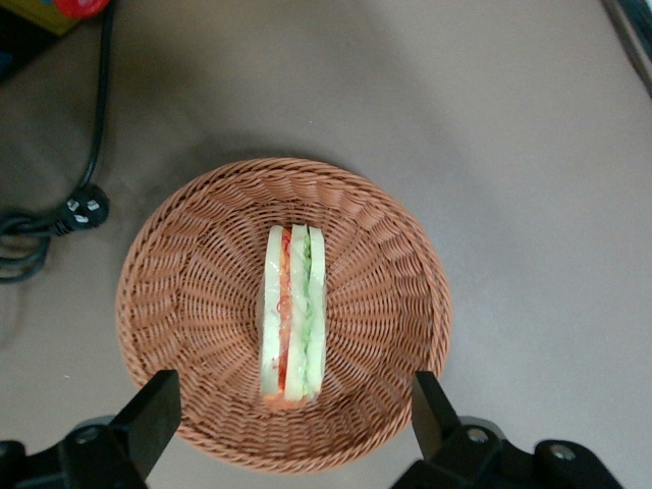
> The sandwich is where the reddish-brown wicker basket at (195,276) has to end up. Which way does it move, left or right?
Right.
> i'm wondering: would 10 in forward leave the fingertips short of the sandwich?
Nope.
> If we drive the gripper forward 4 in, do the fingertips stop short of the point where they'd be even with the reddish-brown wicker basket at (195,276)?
Yep.
